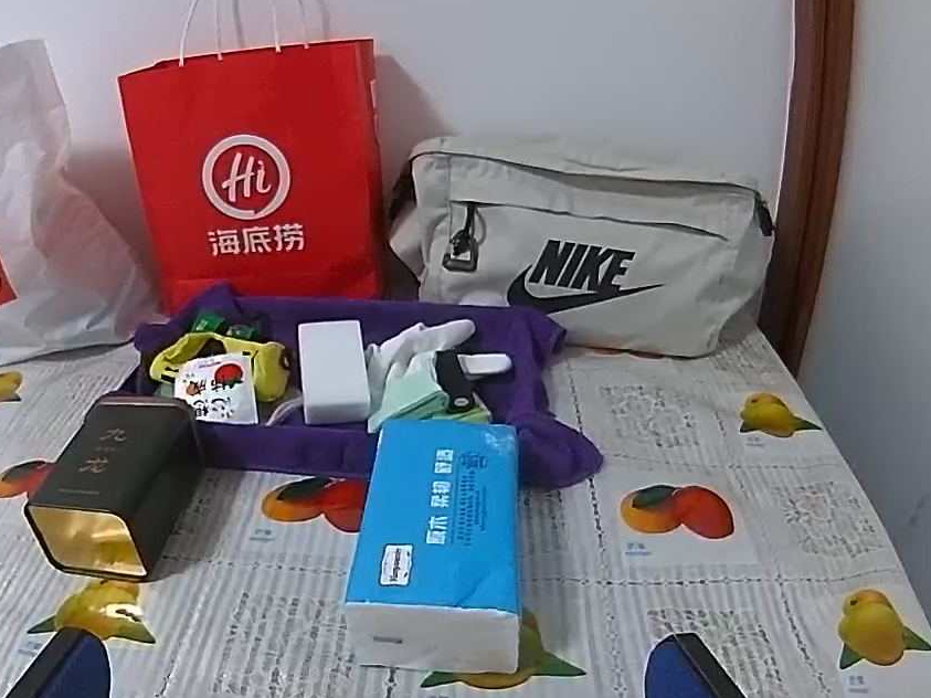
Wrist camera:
- Pushing a blind up over this picture from the bottom, which disappears first: the blue tissue pack or the white foam block @ column 330, row 350? Answer in JSON.
- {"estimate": "the blue tissue pack"}
- To touch the blue tissue pack, would the camera have to travel farther than the white foam block @ column 330, row 350 is from it? Answer in JSON.
- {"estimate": "no"}
- If two balls were rolled at equal speed straight from the camera, one to the blue tissue pack and one to the white foam block @ column 330, row 350, which object would be hit first, the blue tissue pack or the white foam block @ column 330, row 350? Answer in JSON.
- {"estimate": "the blue tissue pack"}
- Trimming the image upward from its lower edge, which of the blue tissue pack or the white foam block @ column 330, row 350 is the first to be trimmed off? Answer in JSON.
- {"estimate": "the blue tissue pack"}
